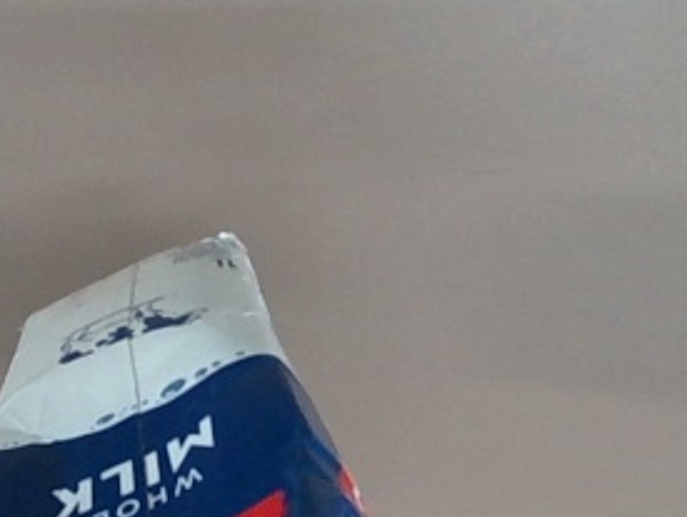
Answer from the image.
How far away from the viewer does the spot at pixel (640, 310) sit, in meters? roughly 0.481 m
Which one is more in the foreground, the spot at pixel (635, 448) or the spot at pixel (565, 3)? the spot at pixel (565, 3)
camera to the spot at pixel (520, 278) distance pls
Measure in meters. roughly 0.478 m
Between the spot at pixel (635, 448) and the spot at pixel (668, 121), how far is it, in meters? roughly 0.165 m
How far into the scene is the spot at pixel (650, 363), counting from the camera, in meters? roughly 0.489 m
Let me know whether the spot at pixel (668, 121) is farther from the camera than 0.2 m. Return a boolean. true
How far back from the lens is the spot at pixel (171, 41), in meters? roughly 0.446 m
